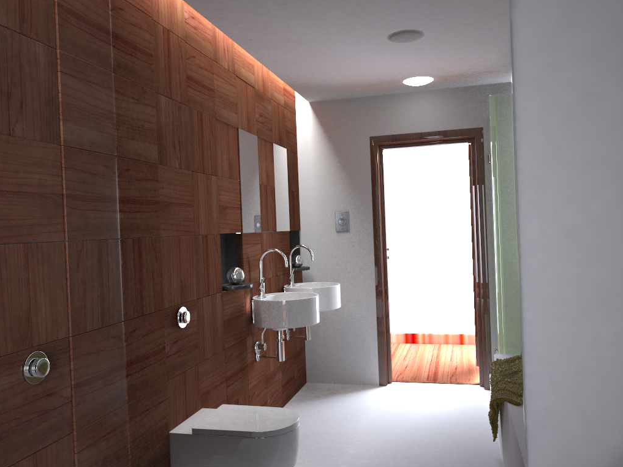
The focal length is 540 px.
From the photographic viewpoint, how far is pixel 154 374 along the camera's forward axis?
6.75 ft

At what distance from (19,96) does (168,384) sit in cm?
111

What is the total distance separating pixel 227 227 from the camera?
197 centimetres

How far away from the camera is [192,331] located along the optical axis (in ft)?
6.61

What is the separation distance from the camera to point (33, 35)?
170cm

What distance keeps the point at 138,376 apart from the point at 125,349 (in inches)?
4.6

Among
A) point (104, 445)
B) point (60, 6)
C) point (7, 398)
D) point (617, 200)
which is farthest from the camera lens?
point (104, 445)

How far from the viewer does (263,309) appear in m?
1.94

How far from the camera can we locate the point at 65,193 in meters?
1.80

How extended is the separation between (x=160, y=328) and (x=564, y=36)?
1.70m

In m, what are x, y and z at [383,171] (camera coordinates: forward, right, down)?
(1.82, 0.24, -0.21)

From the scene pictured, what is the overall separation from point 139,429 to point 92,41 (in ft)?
4.79

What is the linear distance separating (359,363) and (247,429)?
0.49 meters

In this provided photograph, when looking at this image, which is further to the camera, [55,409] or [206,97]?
[206,97]

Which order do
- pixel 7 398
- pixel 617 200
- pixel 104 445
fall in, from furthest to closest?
pixel 104 445, pixel 617 200, pixel 7 398

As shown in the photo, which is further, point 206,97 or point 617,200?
point 206,97

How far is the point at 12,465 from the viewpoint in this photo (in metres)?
1.56

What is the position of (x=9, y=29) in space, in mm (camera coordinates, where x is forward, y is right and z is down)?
(1608, -894, -603)

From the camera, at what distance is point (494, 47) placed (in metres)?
1.72

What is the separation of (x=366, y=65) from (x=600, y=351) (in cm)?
118

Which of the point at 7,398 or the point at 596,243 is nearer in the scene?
the point at 7,398

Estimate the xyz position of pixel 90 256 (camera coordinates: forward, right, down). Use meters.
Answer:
(1.91, -0.78, 0.08)

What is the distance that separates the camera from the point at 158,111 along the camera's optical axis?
203 centimetres
